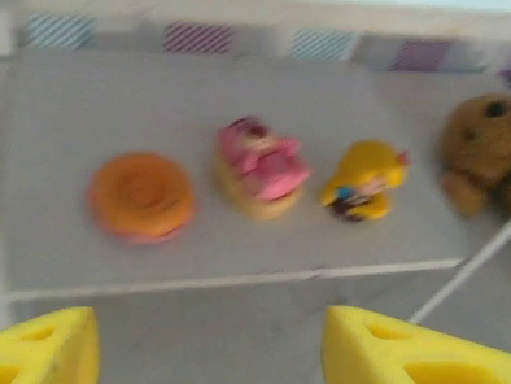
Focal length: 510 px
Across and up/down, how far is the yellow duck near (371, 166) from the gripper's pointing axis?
94 mm right, 68 mm down
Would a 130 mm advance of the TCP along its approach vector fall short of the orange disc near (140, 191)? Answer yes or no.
yes
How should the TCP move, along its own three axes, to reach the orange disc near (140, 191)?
37 mm left, 78 mm down, 176 mm forward
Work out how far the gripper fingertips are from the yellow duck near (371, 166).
219 mm
